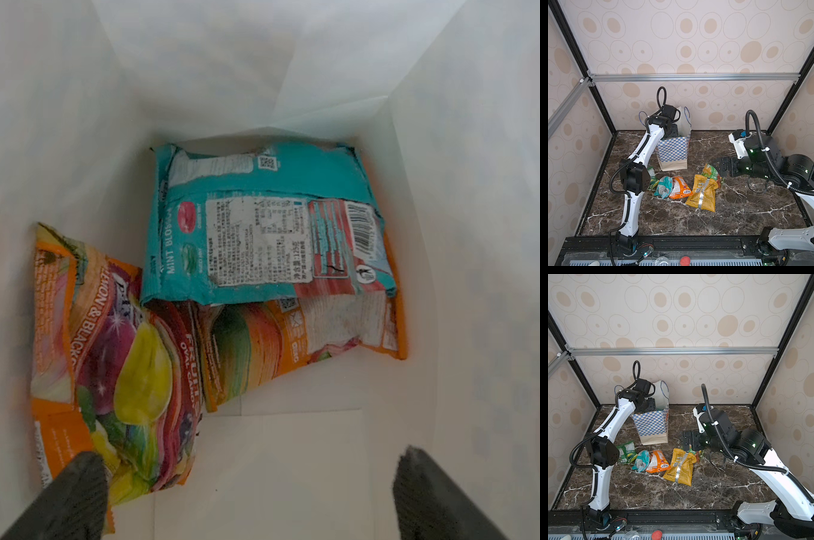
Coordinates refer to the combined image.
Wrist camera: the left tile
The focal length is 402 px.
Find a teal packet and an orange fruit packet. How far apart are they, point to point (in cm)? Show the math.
Teal packet: pixel (263, 224), depth ≈ 22.6 cm
Orange fruit packet: pixel (114, 373), depth ≈ 18.7 cm
Difference across the image ≈ 9.7 cm
Depth difference = 22.6 - 18.7 = 3.9 cm
Distance = √(difference across the image² + depth difference²) = √(9.7² + 3.9²) = 10.5 cm
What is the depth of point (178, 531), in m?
0.271
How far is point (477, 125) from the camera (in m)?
0.161
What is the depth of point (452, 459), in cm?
20.6
